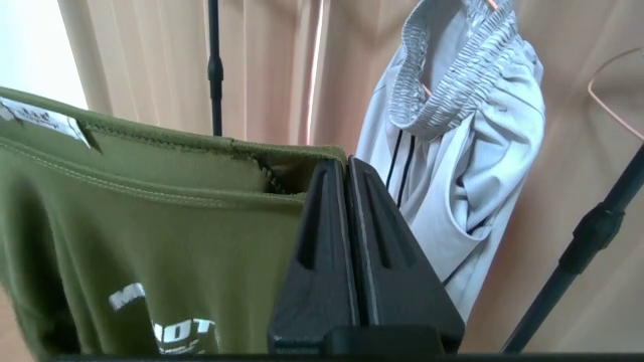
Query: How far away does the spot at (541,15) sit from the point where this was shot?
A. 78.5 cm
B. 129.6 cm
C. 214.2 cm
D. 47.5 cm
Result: D. 47.5 cm
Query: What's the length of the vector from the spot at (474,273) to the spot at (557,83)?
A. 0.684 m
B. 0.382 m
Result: B. 0.382 m
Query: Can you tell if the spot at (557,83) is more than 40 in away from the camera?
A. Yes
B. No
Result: B. No
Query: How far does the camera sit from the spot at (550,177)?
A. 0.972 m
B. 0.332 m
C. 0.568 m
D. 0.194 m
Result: C. 0.568 m
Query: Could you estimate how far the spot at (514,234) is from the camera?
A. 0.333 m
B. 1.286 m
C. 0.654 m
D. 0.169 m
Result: C. 0.654 m
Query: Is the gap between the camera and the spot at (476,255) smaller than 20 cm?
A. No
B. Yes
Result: A. No
